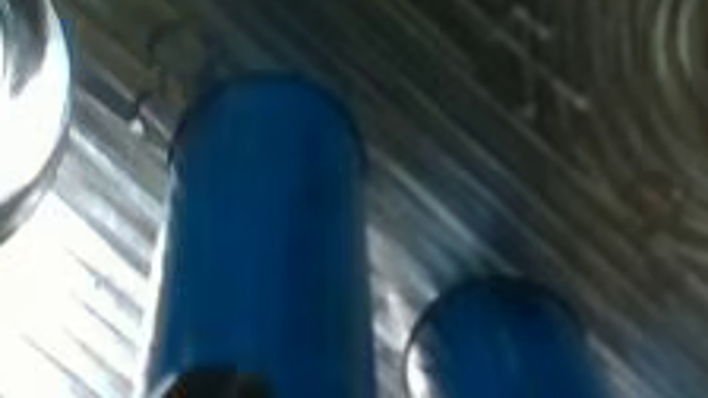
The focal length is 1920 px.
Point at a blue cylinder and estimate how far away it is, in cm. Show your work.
Location: (267, 251)
Edges: (148, 368), (372, 354)
Apparent size = sqrt((372 - 148)^2 + (368 - 354)^2) = 224 px
Actual size ≈ 1.7 cm
Depth = focal length * actual size / apparent size = 1920 * 1.7 / 224 = 14.6 cm
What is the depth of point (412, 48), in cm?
18.5
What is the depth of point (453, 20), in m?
0.185
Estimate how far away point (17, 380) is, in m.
0.185
